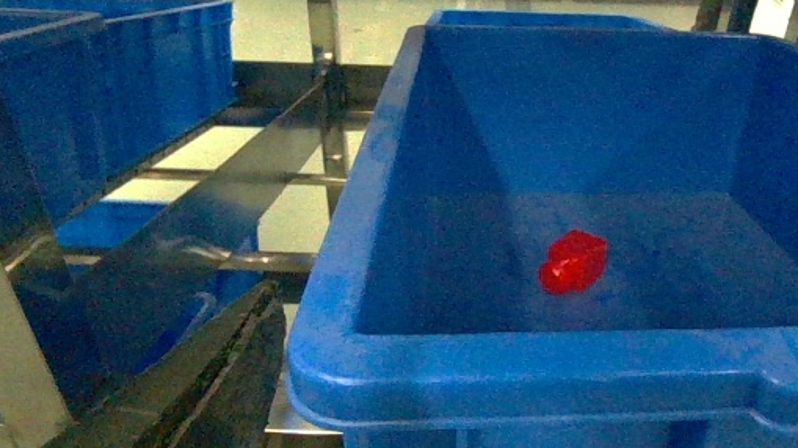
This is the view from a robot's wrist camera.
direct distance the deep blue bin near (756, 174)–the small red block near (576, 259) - 24 cm.
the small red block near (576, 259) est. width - 5 cm.
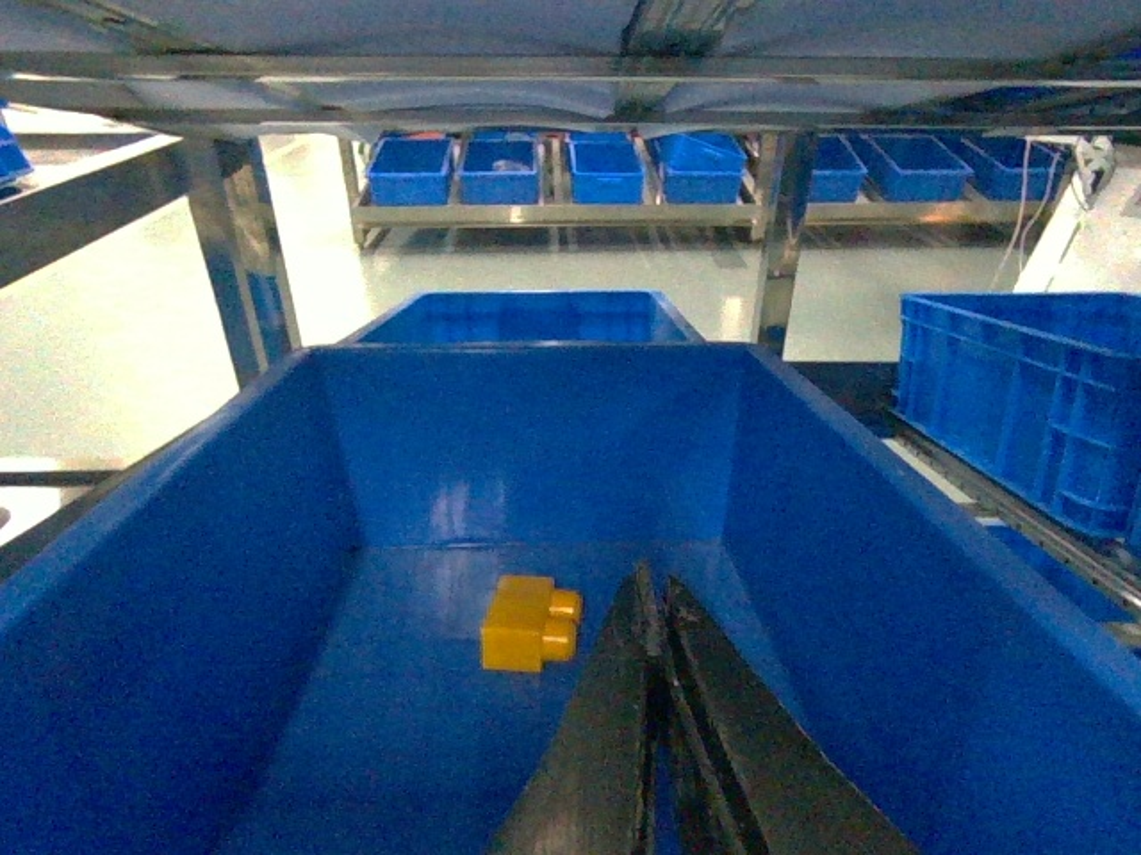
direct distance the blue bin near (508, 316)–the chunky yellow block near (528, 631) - 60 cm.
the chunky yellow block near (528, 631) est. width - 6 cm.
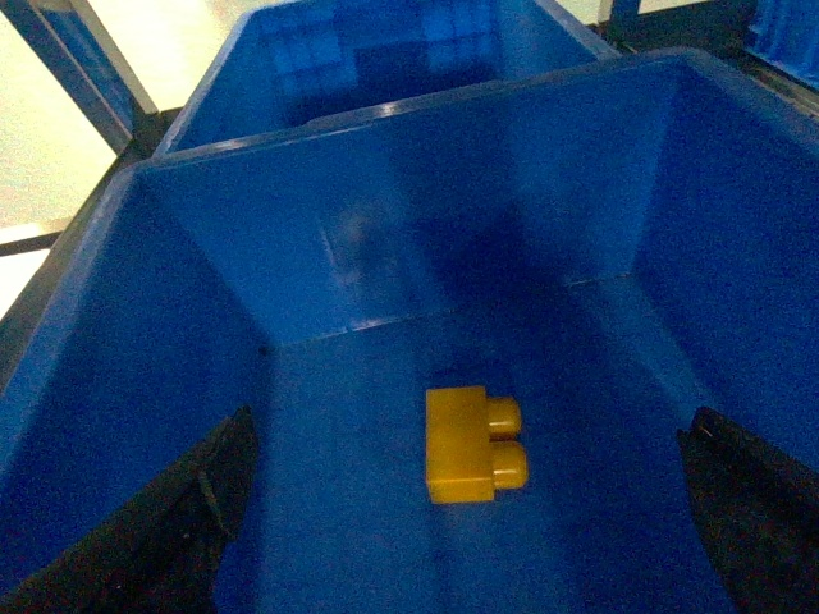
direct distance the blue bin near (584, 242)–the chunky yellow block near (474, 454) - 19 cm.
